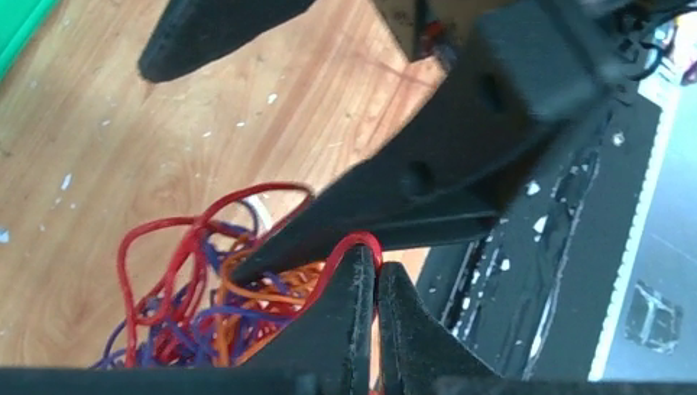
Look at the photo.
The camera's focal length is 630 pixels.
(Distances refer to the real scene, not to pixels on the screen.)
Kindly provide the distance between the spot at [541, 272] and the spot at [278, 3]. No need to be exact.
roughly 316 millimetres
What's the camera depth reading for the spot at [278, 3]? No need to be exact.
roughly 202 millimetres
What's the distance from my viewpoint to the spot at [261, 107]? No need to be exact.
roughly 384 millimetres
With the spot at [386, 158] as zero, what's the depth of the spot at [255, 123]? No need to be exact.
roughly 243 millimetres
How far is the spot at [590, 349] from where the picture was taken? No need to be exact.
roughly 452 millimetres
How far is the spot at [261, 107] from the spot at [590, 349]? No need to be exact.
roughly 293 millimetres
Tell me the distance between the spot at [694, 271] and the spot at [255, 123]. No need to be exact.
roughly 382 millimetres
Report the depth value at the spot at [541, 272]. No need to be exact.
roughly 447 millimetres
